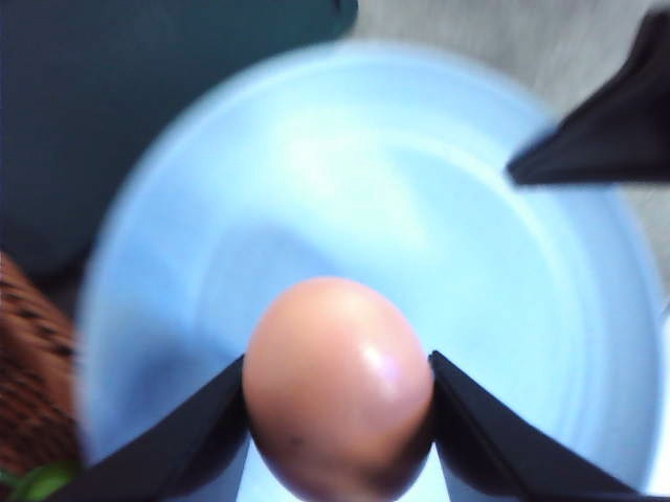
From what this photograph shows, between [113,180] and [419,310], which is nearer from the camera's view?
[419,310]

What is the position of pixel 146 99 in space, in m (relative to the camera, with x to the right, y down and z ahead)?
(-0.115, -0.086, 0.273)

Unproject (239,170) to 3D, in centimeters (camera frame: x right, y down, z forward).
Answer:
(-4.3, -3.1, 18.6)

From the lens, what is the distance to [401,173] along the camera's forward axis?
0.672ft

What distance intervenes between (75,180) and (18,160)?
0.03 meters

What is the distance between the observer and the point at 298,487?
89 millimetres

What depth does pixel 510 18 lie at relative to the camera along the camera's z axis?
338mm

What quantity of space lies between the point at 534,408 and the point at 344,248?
0.332ft

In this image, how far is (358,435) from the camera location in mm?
87

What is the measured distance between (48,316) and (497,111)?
19.8 centimetres

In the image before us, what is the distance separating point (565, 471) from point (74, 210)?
25.3cm

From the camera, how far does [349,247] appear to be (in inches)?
7.83

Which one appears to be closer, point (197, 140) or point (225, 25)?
point (197, 140)

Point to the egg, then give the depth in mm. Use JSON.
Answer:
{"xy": [337, 387], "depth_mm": 87}

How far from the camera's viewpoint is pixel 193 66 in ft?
0.93

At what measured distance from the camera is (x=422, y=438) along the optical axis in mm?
98

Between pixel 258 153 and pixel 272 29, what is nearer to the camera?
pixel 258 153

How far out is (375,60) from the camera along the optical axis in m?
0.19

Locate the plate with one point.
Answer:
(345,188)
